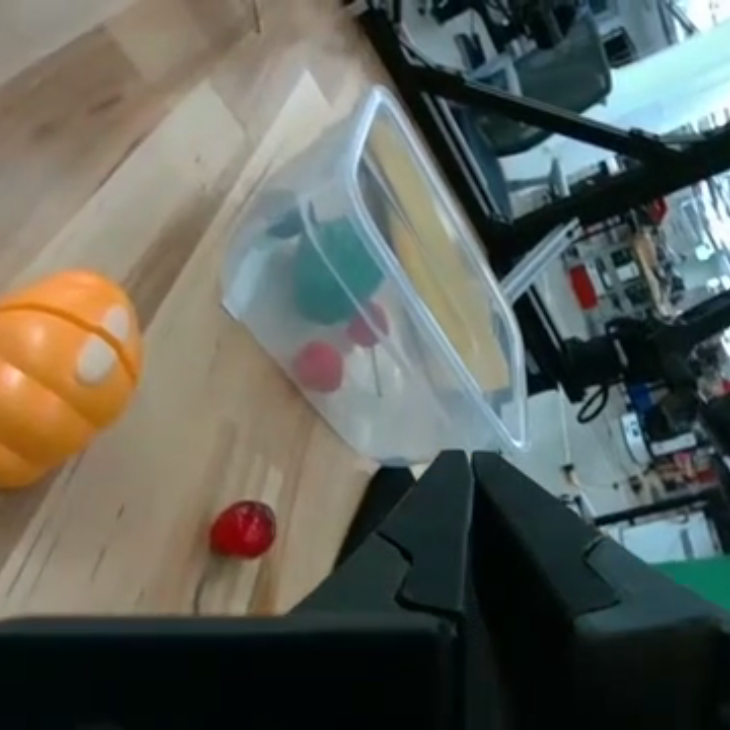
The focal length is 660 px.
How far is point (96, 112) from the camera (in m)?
0.258
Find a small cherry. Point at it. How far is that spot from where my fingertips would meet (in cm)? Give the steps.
Where the fingertips would meet: pixel (480, 485), depth: about 11.0 cm
Small cherry: pixel (242, 534), depth: about 23.3 cm
Ahead = object depth - fingertip depth = 23.3 - 11.0 = 12.3 cm
Right of the fingertips: about -7.3 cm
Down from the fingertips: about 3.9 cm
Straight-line distance = sqrt(ahead^2 + right^2 + down^2) = sqrt(12.3^2 + (-7.3)^2 + 3.9^2) = 14.8 cm
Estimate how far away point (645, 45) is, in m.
3.508
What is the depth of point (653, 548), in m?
3.418
